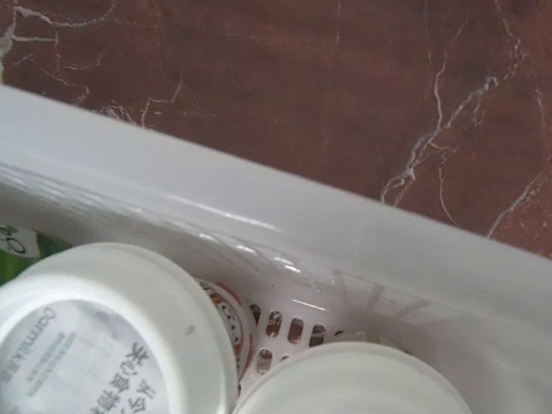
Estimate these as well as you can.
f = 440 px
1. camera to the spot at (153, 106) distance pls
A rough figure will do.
About 8 inches.
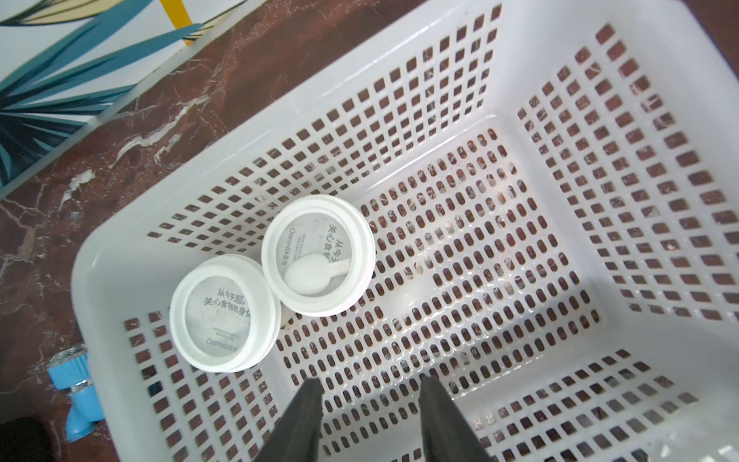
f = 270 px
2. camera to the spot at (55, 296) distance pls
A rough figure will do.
About 12 inches.
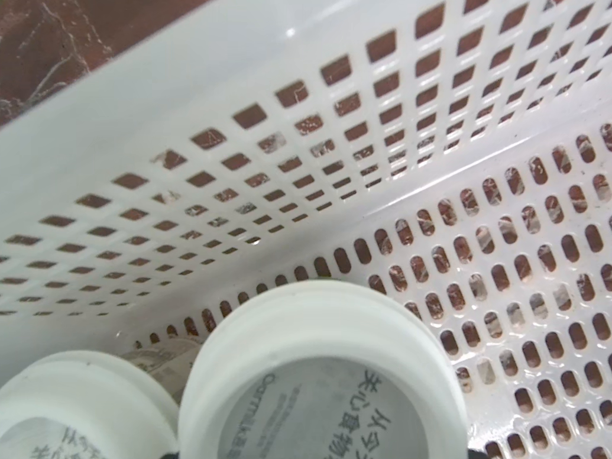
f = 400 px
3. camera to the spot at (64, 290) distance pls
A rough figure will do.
About 5 inches.
